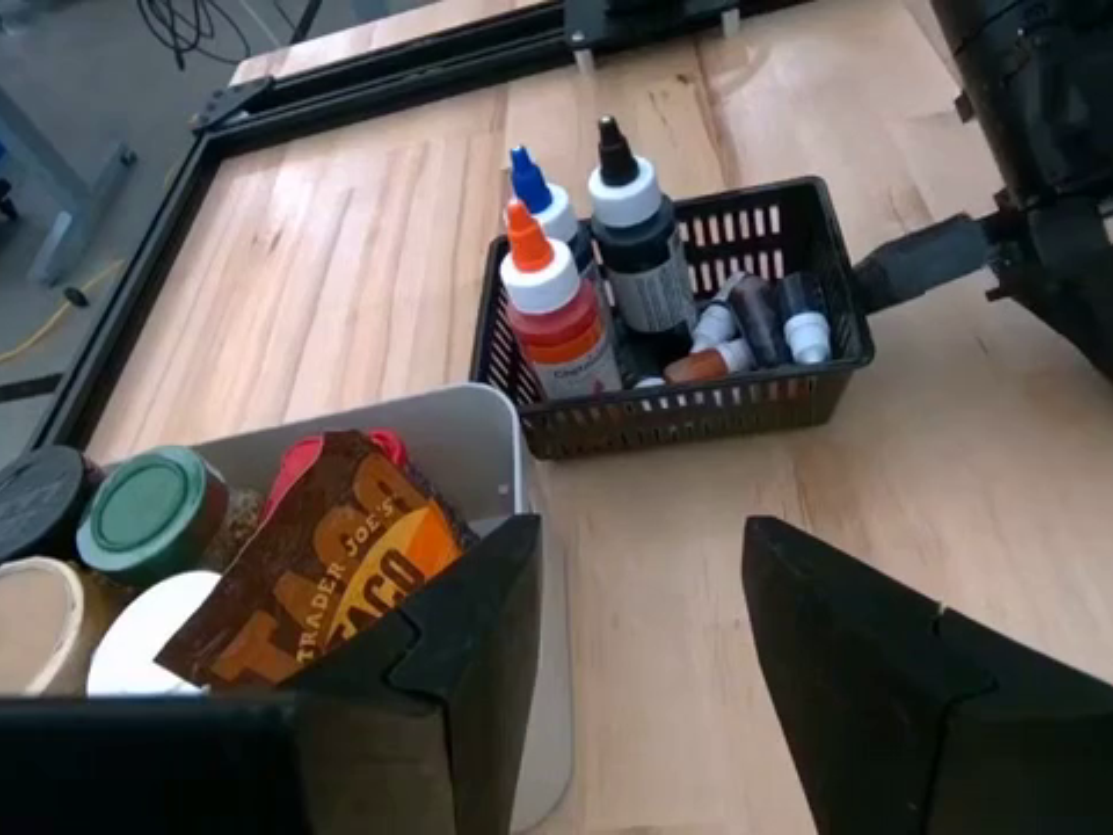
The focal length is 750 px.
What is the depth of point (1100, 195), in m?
0.25
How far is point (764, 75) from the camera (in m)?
0.49
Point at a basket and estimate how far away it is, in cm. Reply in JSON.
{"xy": [761, 230], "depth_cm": 33.8}
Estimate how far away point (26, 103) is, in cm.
326.6
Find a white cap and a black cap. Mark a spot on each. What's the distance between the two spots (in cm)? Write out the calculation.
White cap: pixel (627, 205), depth: about 28.2 cm
Black cap: pixel (19, 523), depth: about 23.3 cm
Offset in the image plane: about 22.4 cm
Depth offset = 28.2 - 23.3 = 4.9 cm
Distance = sqrt(offset in the image plane^2 + depth offset^2) = sqrt(22.4^2 + 4.9^2) = 22.9 cm
